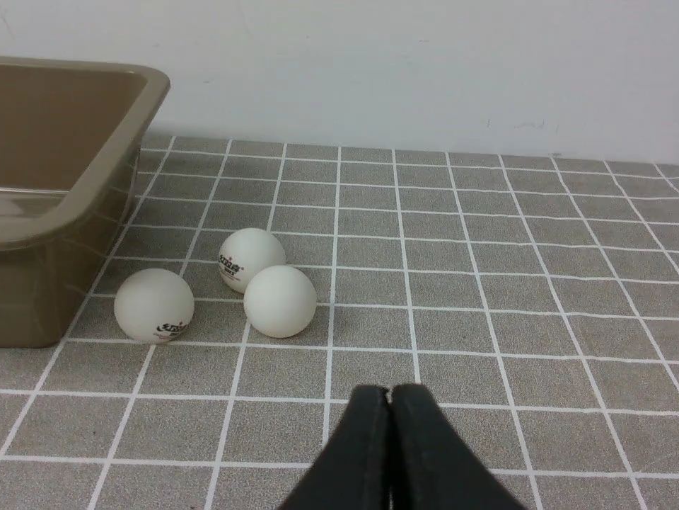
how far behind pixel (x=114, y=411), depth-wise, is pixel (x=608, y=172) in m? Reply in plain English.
Just about 0.232 m.
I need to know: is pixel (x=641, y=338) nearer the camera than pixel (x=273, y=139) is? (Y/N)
Y
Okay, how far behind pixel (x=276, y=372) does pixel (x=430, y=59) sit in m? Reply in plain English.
Approximately 0.179 m.
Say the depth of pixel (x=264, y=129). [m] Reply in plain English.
It's roughly 0.579 m from the lens.
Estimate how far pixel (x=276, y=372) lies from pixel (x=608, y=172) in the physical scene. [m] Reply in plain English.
Somewhere around 0.368 m.
